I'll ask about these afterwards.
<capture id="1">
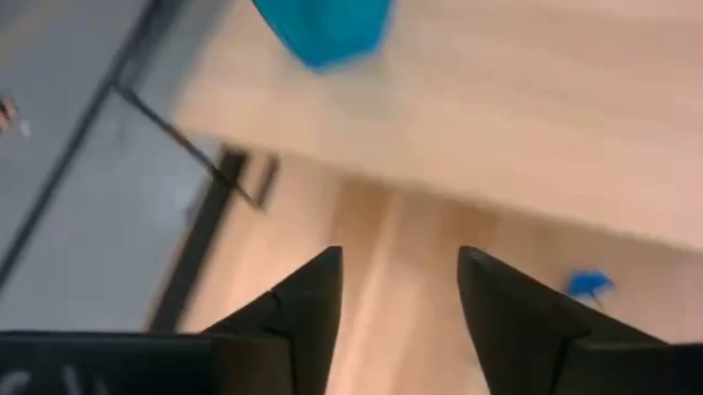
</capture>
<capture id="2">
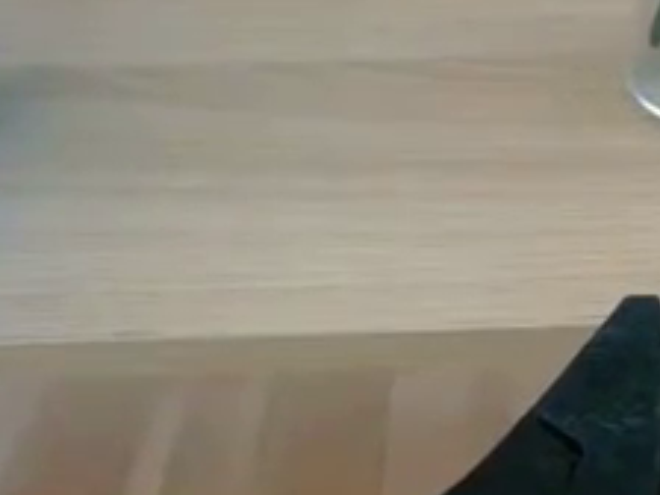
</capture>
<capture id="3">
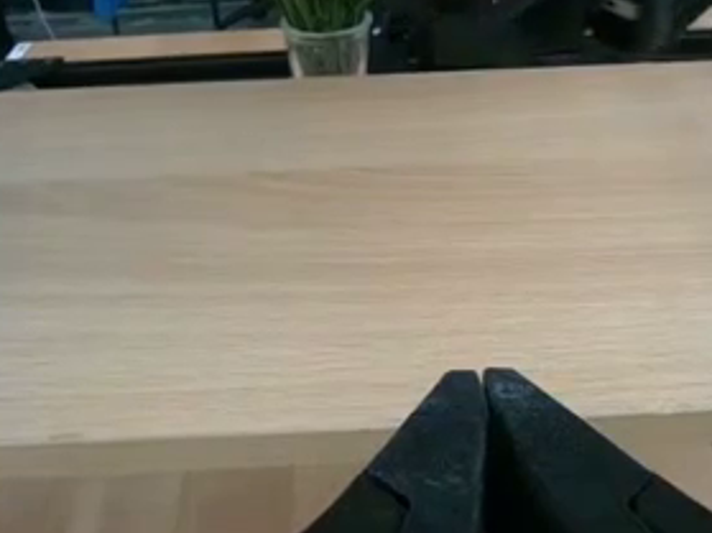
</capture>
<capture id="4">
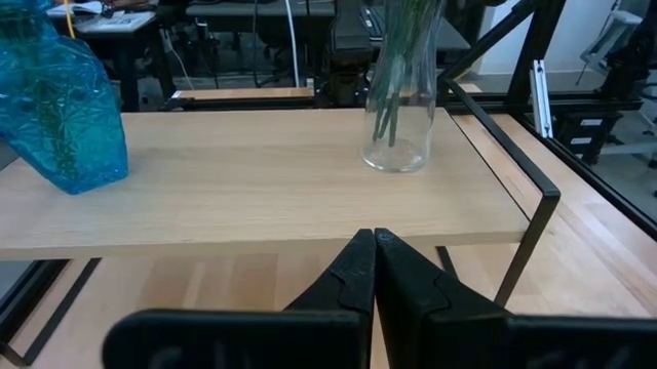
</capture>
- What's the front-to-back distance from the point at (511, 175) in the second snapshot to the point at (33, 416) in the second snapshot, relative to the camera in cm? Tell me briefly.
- That's about 16.3 centimeters.
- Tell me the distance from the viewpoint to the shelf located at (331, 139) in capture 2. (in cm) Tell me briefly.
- The depth is 27.8 centimeters.
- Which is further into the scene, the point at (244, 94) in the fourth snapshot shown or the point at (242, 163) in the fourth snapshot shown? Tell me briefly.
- The farther one is the point at (244, 94) in the fourth snapshot shown.
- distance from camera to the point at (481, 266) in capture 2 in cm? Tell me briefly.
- The camera is 22.9 centimeters from the point at (481, 266) in capture 2.
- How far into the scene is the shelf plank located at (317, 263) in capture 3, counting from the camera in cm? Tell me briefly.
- Depth: 24.2 centimeters.
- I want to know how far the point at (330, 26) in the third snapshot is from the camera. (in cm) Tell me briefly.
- Maybe 40.1 centimeters.
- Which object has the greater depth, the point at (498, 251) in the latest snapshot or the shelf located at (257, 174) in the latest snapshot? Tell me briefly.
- The point at (498, 251) in the latest snapshot, I'd say.
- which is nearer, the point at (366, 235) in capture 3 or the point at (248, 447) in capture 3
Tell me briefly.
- The point at (248, 447) in capture 3.
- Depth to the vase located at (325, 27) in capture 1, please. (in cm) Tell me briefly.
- That's 17.4 centimeters.
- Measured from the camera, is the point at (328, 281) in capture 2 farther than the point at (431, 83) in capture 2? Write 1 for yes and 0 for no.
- 0
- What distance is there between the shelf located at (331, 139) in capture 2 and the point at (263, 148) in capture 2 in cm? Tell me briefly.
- Approximately 1.9 centimeters.
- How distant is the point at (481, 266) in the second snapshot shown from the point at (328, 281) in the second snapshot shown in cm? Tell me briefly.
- Around 3.6 centimeters.
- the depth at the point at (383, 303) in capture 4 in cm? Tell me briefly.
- The camera is 8.7 centimeters from the point at (383, 303) in capture 4.
